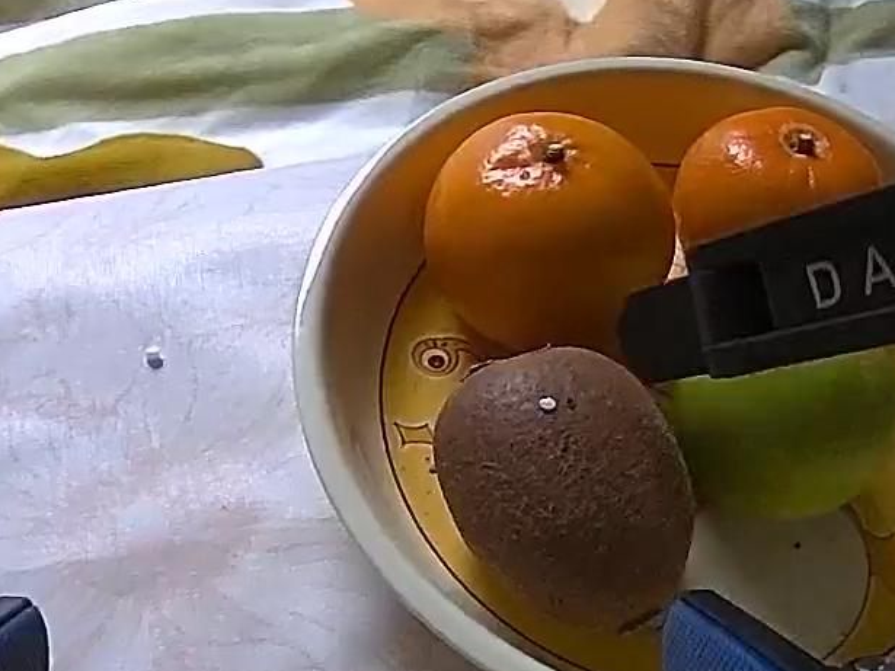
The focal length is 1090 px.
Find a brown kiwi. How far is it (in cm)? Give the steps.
Pixel: (561, 473)
Edge pixels: (515, 356), (621, 627)
Span in pixels = √((621 − 515)² + (627 − 356)²) = 291 px
Real span ≈ 6.0 cm
Distance = focal length × real span / span in pixels = 1090 × 6.0 / 291 = 22.5 cm
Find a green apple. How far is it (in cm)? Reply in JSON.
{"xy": [788, 441], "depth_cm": 22.2}
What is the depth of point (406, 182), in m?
0.282
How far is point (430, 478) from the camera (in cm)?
25.5
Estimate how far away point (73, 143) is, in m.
0.598
